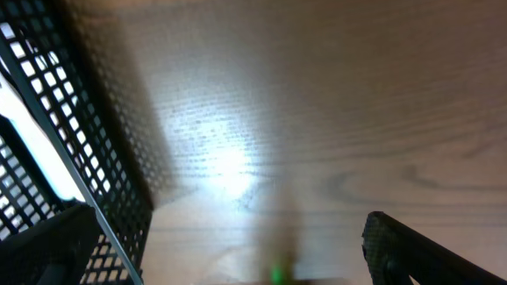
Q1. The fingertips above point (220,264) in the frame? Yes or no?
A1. Yes.

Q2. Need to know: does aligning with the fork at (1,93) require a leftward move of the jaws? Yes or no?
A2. Yes.

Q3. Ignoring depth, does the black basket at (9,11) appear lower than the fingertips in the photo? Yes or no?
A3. No.

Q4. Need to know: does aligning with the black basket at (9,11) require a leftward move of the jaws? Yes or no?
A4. Yes.

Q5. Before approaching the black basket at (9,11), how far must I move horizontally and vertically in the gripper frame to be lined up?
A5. Move 13.8 cm to the left and 6.3 cm up.

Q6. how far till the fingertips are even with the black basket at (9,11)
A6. 11.7 cm ahead.

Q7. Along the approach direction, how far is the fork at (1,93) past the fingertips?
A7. Around 16.7 cm to go.

